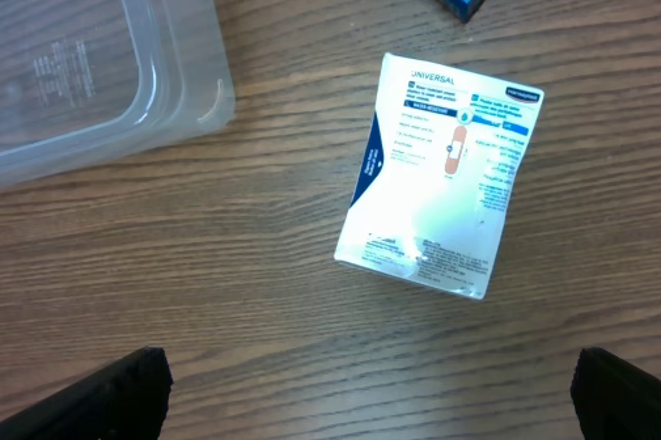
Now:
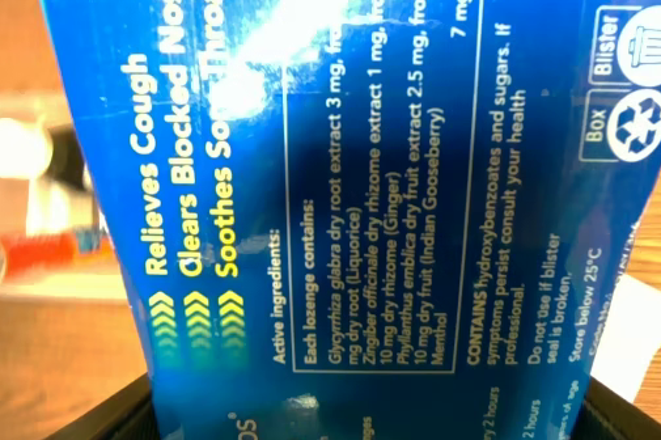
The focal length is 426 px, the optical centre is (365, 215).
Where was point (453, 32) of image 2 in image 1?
out of view
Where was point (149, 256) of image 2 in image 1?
moved
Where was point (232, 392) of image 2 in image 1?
moved
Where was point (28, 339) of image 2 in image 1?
out of view
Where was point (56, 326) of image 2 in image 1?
out of view
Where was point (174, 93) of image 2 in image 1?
out of view
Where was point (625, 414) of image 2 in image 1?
on the gripper
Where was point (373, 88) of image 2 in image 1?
out of view
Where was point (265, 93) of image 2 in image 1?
out of view
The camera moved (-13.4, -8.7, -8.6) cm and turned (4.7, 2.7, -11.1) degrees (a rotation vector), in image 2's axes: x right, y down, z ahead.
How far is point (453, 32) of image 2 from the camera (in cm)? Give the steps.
Match in image 1: out of view, so can't triangulate
Estimated depth ≈ 5.1 cm
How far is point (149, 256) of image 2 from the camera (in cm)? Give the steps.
Match in image 1: it moved, so can't triangulate
Estimated depth ≈ 5.8 cm
